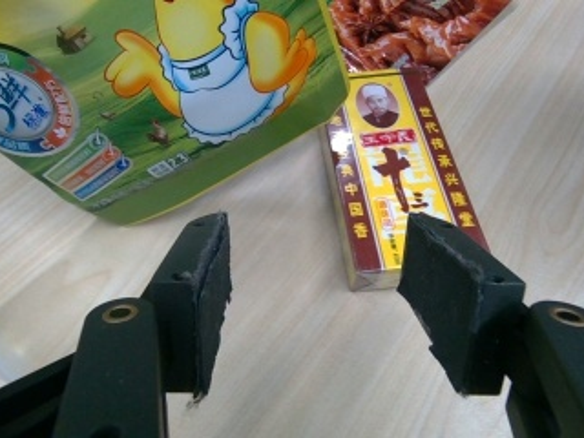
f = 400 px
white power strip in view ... no
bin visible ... no
